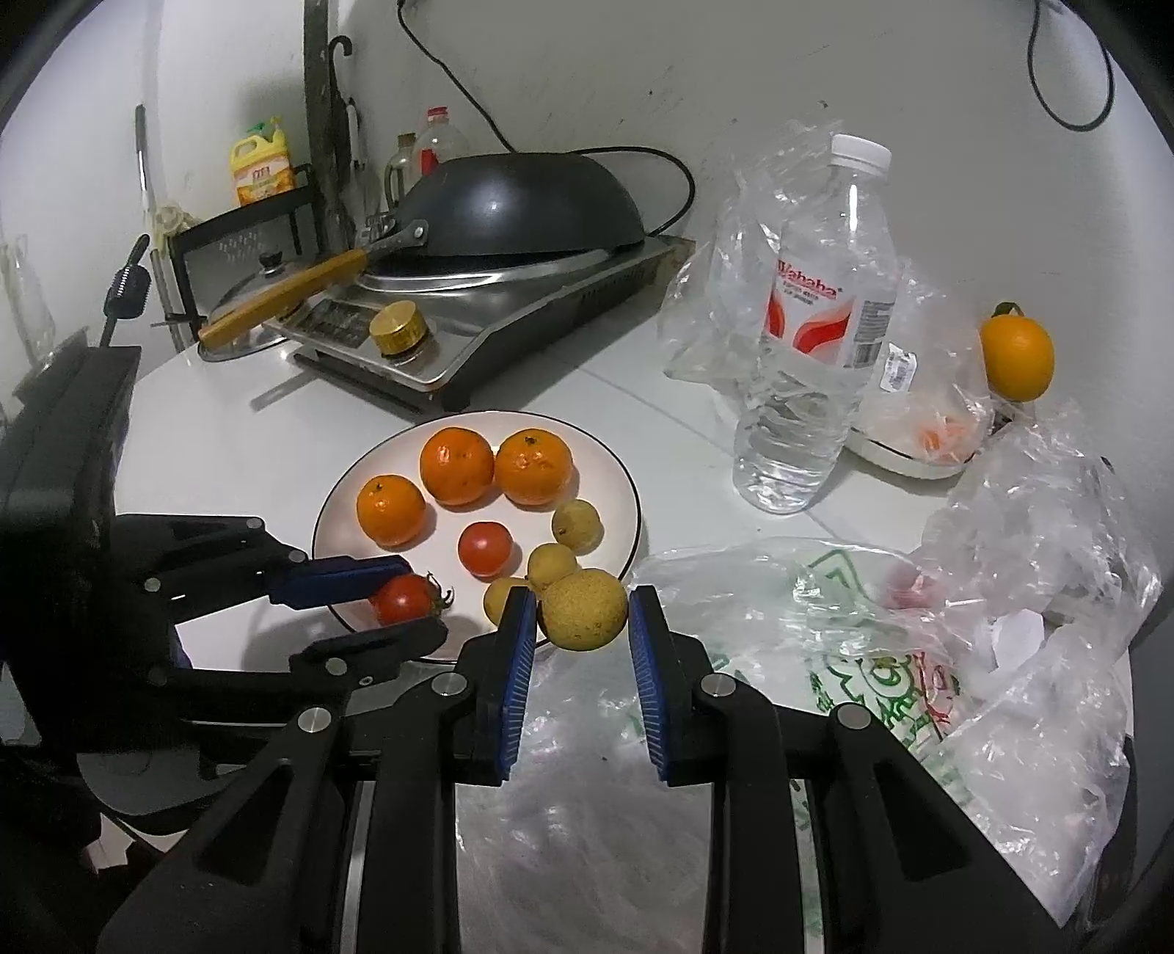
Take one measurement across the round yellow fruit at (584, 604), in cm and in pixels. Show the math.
Physical span ≈ 2.3 cm
Edge pixels: (584, 569), (584, 650)
Span in pixels = 650 - 569 = 81 px
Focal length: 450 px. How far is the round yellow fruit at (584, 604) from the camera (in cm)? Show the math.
Depth = focal length · physical span / span in pixels = 450 · 2.3 / 81 = 12.8 cm
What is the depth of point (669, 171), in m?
0.490
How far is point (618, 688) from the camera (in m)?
0.183
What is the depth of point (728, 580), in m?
0.192
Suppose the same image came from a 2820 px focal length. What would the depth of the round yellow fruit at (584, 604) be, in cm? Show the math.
Depth = focal length · physical span / span in pixels = 2820 · 2.3 / 81 = 80.1 cm
